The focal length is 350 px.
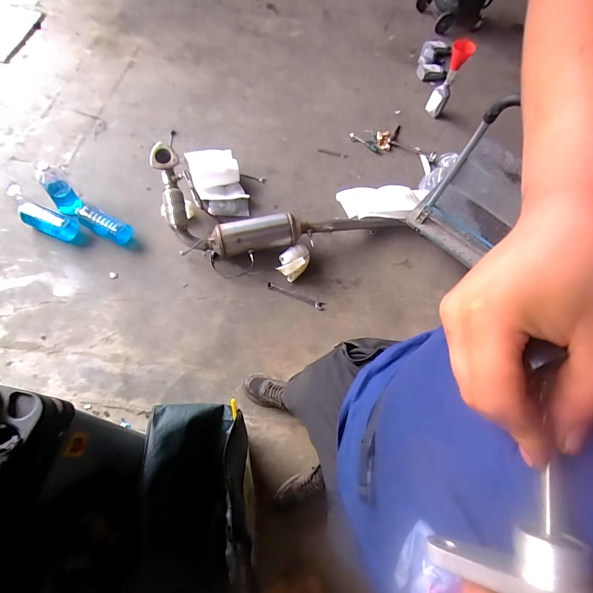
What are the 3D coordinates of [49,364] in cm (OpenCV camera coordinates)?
(-94.2, 25.8, 133.3)

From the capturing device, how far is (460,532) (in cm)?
21.5

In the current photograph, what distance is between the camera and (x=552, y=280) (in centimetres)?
16.9

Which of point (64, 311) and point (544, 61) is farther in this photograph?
point (64, 311)

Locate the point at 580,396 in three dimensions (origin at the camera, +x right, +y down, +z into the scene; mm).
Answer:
(143, 50, 175)

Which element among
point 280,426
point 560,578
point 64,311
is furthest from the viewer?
point 64,311

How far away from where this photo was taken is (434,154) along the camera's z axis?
1.956 m

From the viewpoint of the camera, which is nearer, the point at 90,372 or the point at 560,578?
the point at 560,578

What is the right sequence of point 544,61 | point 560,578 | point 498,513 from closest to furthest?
point 560,578 → point 498,513 → point 544,61

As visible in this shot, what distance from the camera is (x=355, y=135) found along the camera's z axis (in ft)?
6.753

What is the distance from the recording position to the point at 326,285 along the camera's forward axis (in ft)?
5.012

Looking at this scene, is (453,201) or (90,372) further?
(453,201)

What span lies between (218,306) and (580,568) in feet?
4.668

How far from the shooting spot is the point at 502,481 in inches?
8.20

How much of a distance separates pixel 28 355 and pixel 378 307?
4.574ft

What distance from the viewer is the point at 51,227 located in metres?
1.578

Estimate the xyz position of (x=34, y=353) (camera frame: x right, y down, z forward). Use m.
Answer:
(-1.004, 0.217, 1.338)

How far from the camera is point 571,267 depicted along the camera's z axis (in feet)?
0.552

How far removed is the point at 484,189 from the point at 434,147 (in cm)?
97.3

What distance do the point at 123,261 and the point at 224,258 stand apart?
1.447 ft

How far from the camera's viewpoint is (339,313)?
1.471 m

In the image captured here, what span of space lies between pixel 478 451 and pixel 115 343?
1.399m

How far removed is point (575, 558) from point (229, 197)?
1.790 m
